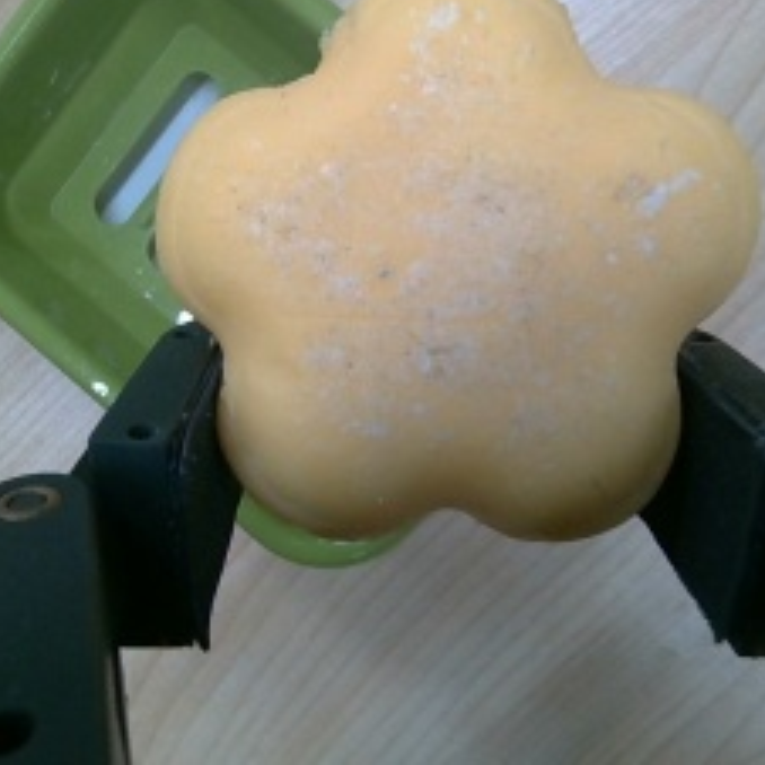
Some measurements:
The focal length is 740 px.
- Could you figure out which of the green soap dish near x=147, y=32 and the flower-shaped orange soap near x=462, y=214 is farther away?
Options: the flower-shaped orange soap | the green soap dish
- the green soap dish
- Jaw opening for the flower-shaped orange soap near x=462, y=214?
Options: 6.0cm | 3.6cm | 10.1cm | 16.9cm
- 6.0cm
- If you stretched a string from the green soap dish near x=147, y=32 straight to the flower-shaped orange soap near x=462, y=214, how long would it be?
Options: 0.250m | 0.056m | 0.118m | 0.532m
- 0.118m
